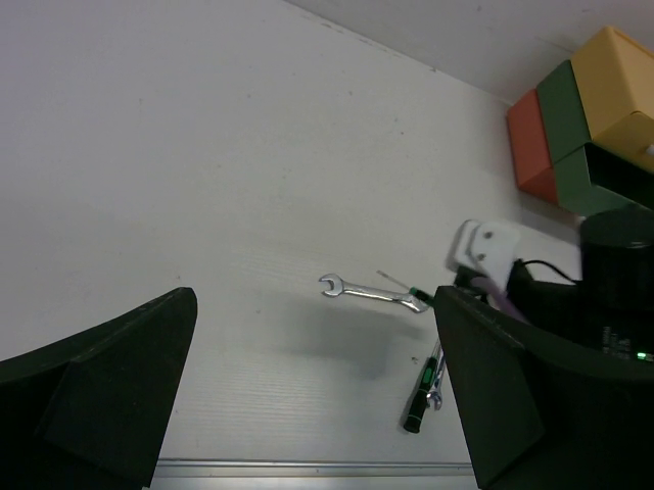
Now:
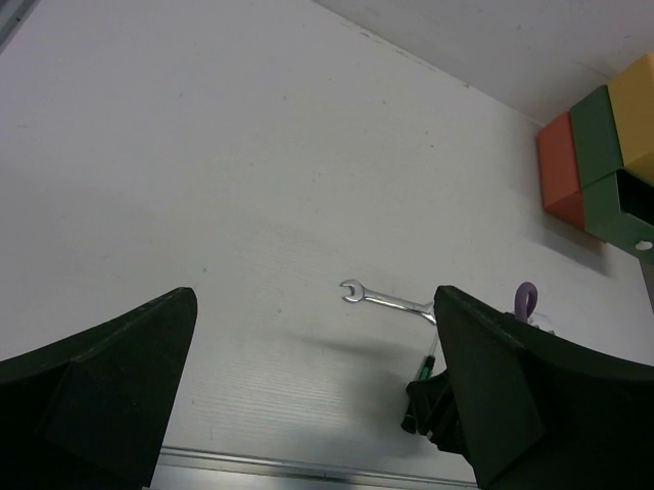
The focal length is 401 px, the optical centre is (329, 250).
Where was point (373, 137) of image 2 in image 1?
[342, 128]
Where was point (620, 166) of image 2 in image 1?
[588, 140]
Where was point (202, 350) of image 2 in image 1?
hidden
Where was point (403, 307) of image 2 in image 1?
[383, 297]
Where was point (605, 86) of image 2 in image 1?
[568, 61]
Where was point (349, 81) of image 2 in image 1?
[314, 73]
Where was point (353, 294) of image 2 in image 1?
[332, 288]
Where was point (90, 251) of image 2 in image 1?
[57, 268]
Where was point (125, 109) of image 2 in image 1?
[82, 119]
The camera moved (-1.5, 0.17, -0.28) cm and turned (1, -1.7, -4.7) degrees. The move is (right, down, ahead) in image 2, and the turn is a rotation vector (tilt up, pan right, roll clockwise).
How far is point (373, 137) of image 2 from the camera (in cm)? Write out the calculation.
In image 1: (342, 128)
Lens distortion: small
Without the rotation = (342, 128) rotated by (-1, 1.7, 4.7) degrees = (363, 137)
Disparity in x = 363 - 373 = -10 px
Pixels from centre = 363 - 329 = 34 px
Depth = (focal length * move right - pixels from centre * move ahead) / disparity = (401 * (-1.5) - 34 * (-0.28)) / (-10) = (-601.5 - (-9.52)) / (-10) = -591.98 / (-10) = 59.2 cm
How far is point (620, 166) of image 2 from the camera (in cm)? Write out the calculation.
In image 1: (588, 140)
Lens distortion: small
Without the rotation = (588, 140) rotated by (-1, 1.7, 4.7) degrees = (612, 168)
Disparity in x = 612 - 620 = -8 px, too small to triangulate
Depth by eye ~ 60.0 cm
